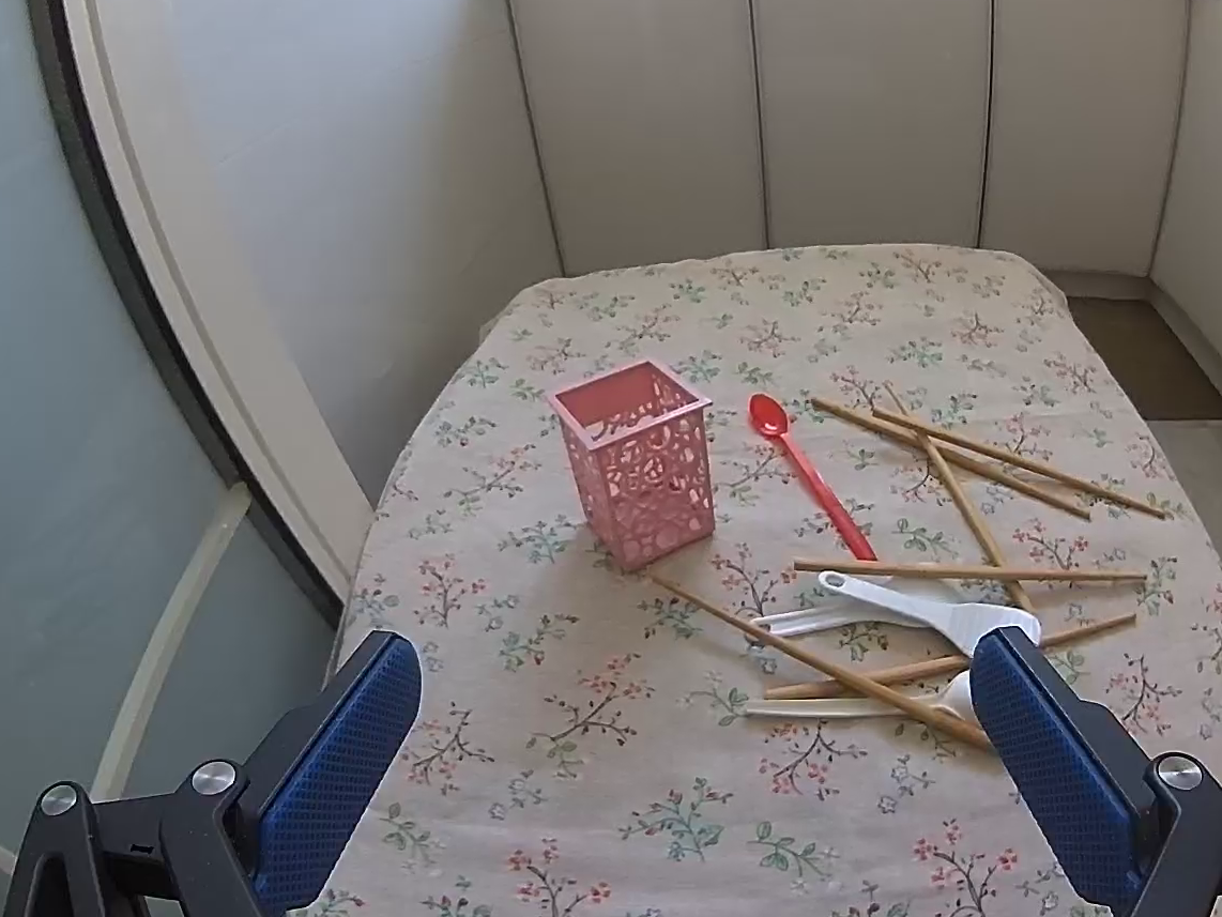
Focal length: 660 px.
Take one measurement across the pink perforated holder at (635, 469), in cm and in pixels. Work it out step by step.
Physical size ≈ 12.4 cm
Edges: (619, 368), (677, 551)
Size in the image = √((677 − 619)² + (551 − 368)²) = 192 px
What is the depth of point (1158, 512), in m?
0.397
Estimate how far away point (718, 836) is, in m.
0.288
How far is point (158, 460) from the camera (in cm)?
26.7
